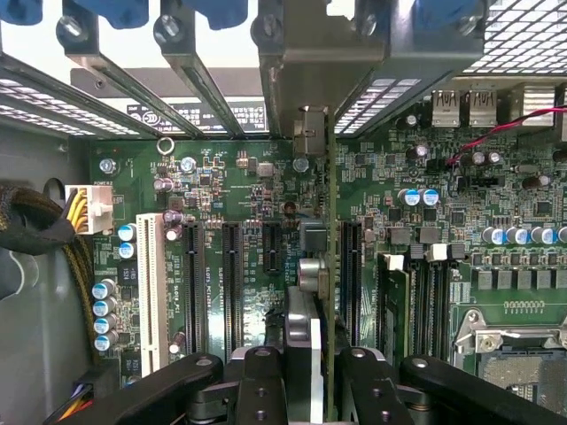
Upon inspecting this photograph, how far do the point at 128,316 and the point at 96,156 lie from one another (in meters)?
0.086

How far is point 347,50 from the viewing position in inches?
2.90

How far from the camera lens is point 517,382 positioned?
7.37 inches

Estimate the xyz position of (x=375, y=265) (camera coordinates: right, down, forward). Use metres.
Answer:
(0.049, 0.026, 0.184)

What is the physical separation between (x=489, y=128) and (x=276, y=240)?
0.126 meters

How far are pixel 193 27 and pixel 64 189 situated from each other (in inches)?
5.41

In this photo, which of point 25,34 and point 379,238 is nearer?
point 25,34

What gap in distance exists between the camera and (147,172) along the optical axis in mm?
180

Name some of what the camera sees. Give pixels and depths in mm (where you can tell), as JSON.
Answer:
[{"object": "gpu", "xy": [331, 265]}, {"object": "green motherboard", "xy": [496, 177], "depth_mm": 177}]

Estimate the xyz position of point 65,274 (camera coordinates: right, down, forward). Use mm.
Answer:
(-108, 28, 171)

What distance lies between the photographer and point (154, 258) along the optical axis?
17.0cm

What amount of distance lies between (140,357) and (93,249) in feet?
0.204

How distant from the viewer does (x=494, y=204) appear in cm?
18.3

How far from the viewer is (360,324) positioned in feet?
0.599

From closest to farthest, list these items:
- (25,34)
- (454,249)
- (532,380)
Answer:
(25,34) < (454,249) < (532,380)

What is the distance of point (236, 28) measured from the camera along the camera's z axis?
0.229ft

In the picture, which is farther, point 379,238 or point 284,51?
point 379,238

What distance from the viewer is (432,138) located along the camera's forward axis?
7.09 inches
